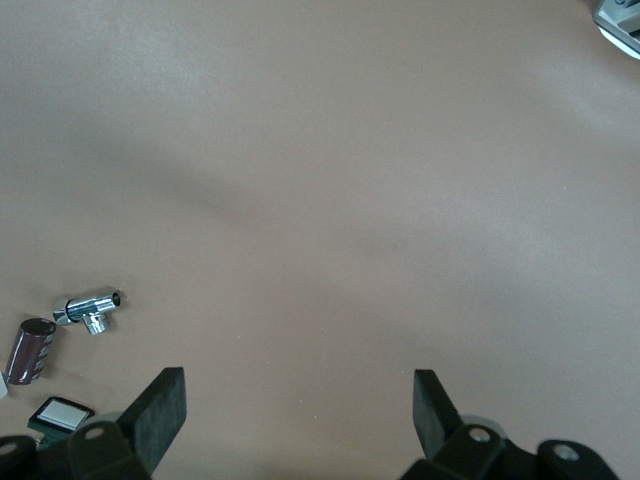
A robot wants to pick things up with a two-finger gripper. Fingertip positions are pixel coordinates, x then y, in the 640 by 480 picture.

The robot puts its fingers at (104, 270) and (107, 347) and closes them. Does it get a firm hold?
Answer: Yes

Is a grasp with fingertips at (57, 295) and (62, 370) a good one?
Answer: No

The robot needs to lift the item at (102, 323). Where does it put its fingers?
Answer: [[83, 285], [100, 339]]

